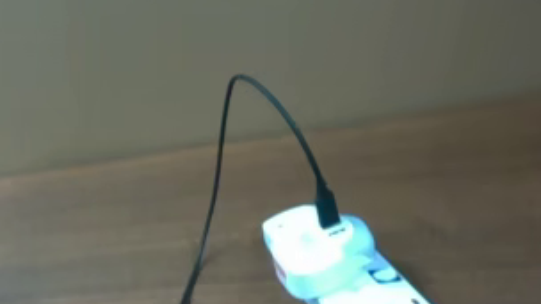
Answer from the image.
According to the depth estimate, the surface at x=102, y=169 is 0.677 m from the camera.
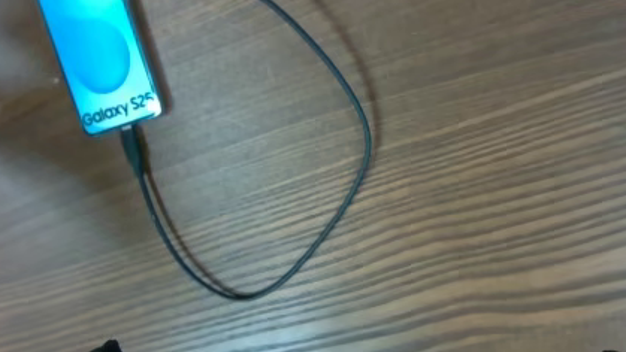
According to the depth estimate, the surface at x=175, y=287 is 0.386 m from the camera.
